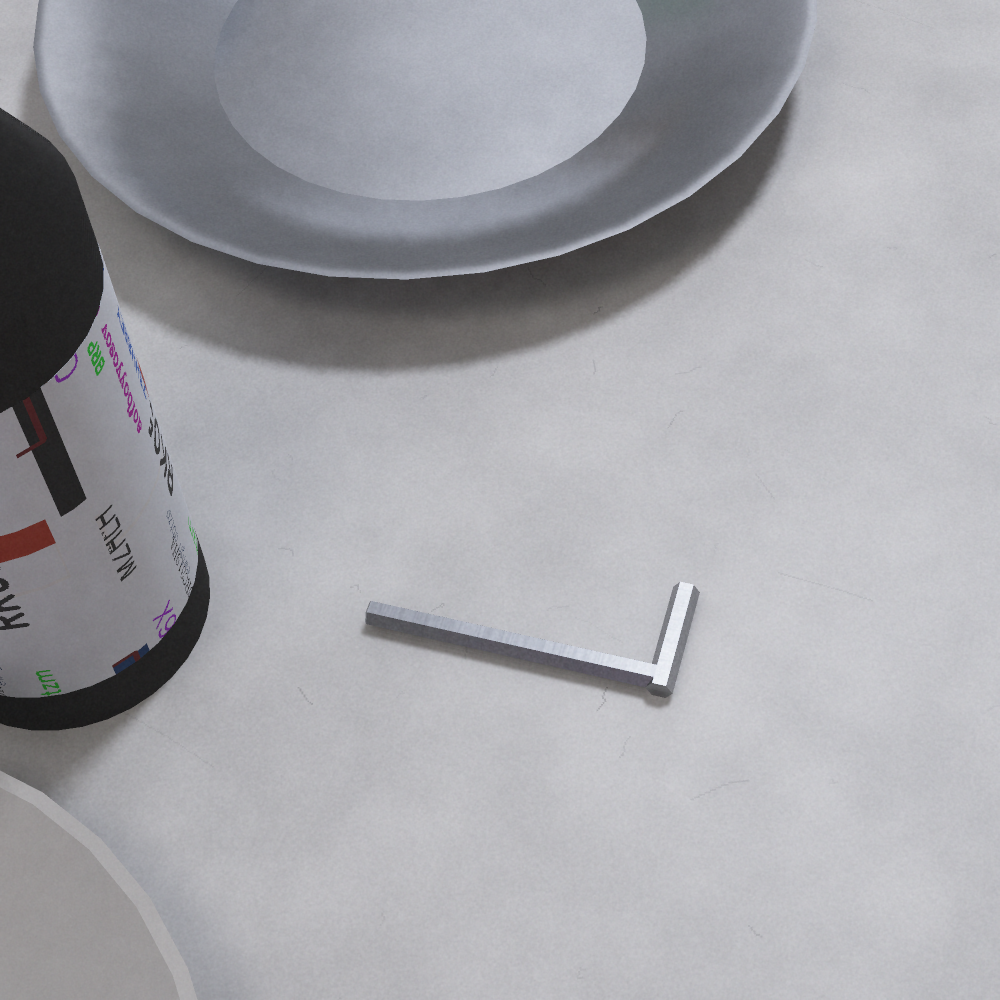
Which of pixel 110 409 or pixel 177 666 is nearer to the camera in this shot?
pixel 110 409

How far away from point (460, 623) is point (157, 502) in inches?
2.90

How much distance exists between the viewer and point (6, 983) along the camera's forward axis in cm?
35.0

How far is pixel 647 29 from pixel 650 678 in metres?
0.212

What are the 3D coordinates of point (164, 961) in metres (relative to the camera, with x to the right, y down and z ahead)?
(-0.063, 0.086, 0.334)

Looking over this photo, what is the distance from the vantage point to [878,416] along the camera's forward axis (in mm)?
430

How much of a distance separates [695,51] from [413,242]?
0.347ft

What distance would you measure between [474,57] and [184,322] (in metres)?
0.118

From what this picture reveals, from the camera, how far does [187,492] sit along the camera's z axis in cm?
42.8

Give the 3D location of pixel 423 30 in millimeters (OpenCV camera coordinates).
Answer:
(-22, -135, 514)

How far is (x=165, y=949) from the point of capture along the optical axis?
0.335m

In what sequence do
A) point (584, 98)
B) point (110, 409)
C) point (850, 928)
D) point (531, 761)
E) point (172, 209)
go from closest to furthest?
point (110, 409)
point (850, 928)
point (531, 761)
point (172, 209)
point (584, 98)

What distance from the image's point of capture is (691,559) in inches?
16.10

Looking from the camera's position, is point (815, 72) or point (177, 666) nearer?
point (177, 666)

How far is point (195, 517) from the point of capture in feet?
1.389

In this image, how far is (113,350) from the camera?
33.1 centimetres

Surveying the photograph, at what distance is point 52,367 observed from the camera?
0.312 meters
